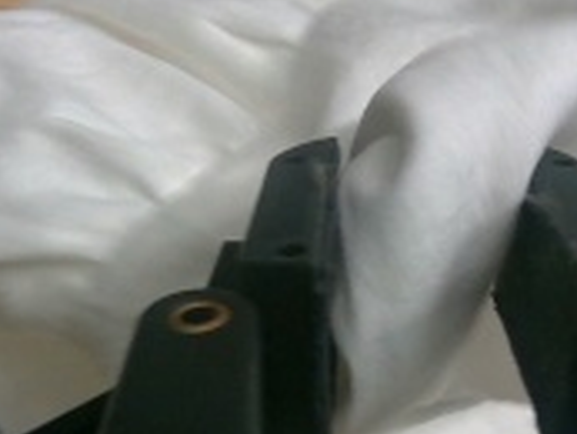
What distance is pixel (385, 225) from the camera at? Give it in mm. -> 91 mm.
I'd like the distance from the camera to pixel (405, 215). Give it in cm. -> 9.0 cm.
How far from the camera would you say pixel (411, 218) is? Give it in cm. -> 9.0 cm.
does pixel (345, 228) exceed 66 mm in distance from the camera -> Yes.
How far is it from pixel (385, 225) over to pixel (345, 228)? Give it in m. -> 0.005 m.
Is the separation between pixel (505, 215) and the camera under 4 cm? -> No.
